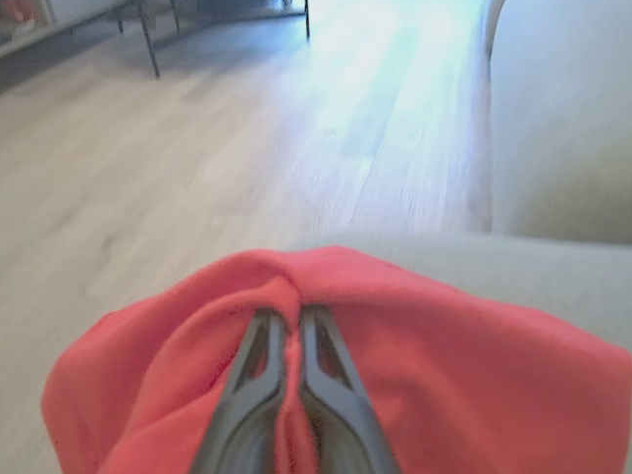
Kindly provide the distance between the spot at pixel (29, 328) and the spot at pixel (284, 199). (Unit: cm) 54.2 centimetres
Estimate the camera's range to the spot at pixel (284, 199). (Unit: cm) 103.2 centimetres
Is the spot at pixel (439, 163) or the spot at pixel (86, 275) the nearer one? the spot at pixel (86, 275)
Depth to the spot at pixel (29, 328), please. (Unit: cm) 78.6 centimetres
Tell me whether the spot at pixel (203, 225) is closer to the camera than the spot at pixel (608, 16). no
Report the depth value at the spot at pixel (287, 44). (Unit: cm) 181.3 centimetres
